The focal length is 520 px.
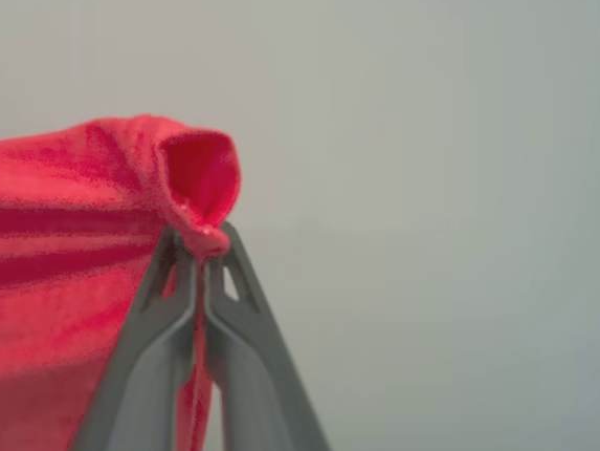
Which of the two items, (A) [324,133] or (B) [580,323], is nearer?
(A) [324,133]

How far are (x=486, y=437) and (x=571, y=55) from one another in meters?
0.390

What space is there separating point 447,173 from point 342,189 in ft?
0.247

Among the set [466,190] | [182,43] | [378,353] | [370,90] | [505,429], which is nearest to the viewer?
[182,43]

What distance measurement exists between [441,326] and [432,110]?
0.660 ft

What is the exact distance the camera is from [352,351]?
49.5 cm

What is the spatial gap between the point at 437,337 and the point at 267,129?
0.824 feet

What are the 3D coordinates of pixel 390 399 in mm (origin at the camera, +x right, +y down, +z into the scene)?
(82, 165, 538)

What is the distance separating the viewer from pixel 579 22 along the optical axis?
362 millimetres

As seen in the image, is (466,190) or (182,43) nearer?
(182,43)

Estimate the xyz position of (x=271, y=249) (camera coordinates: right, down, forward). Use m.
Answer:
(-0.023, 0.019, 0.419)

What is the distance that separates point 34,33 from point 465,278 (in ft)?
1.253

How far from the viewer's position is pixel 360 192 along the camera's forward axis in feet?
1.322

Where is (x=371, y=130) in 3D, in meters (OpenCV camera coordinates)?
(0.049, -0.067, 0.379)

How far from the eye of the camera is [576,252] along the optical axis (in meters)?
0.459

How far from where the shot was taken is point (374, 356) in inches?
19.73

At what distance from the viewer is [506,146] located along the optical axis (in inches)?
15.81

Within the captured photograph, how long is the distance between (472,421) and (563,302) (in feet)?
0.525

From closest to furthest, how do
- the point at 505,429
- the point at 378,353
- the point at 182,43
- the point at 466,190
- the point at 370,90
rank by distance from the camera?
the point at 182,43 → the point at 370,90 → the point at 466,190 → the point at 378,353 → the point at 505,429

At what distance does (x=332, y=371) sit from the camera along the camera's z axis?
50.8 cm

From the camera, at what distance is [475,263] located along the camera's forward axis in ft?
1.488

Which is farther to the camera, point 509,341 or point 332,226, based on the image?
point 509,341

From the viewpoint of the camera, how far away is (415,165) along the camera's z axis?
15.68 inches
